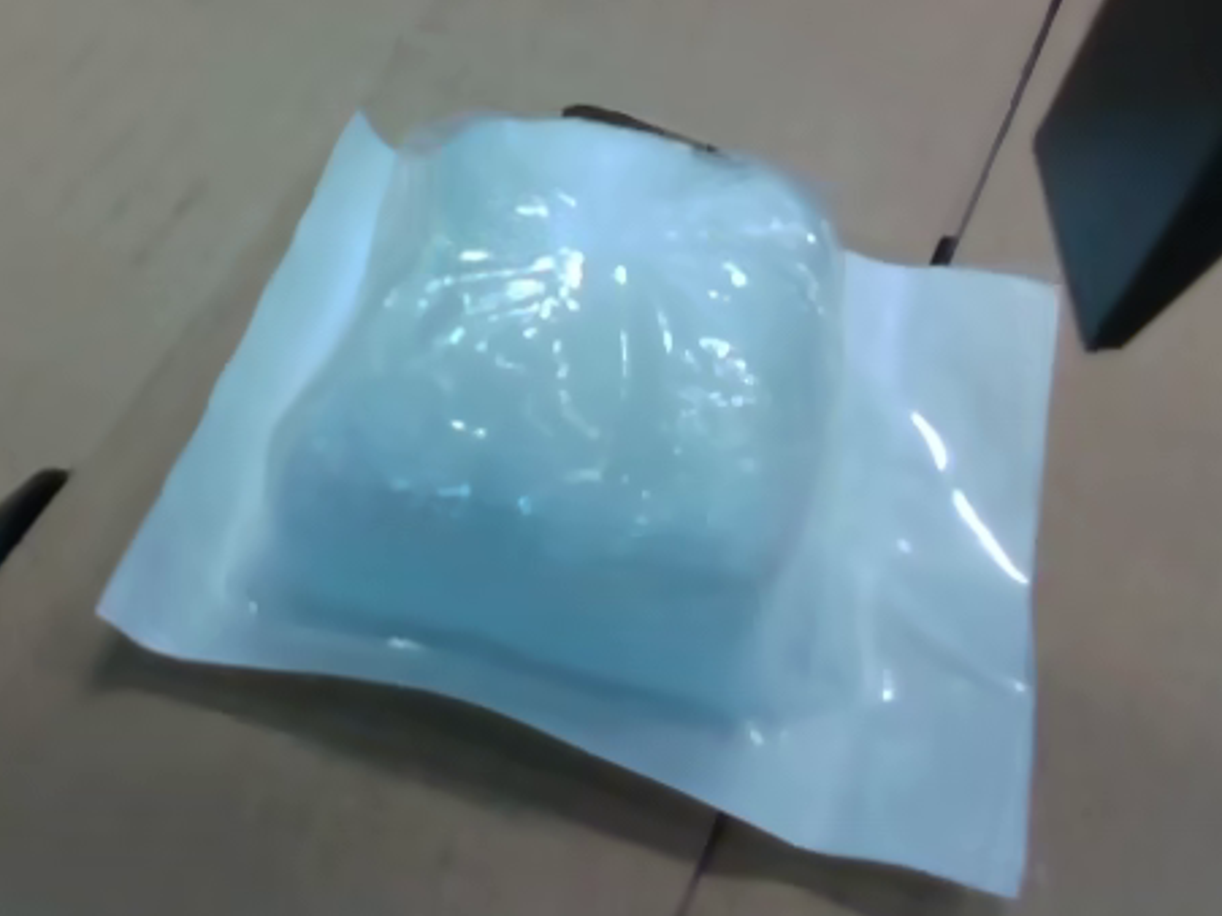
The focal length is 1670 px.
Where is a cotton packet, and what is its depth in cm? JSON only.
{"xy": [575, 448], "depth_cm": 14.9}
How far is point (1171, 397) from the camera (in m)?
0.191
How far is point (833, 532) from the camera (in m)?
0.169
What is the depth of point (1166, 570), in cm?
17.6
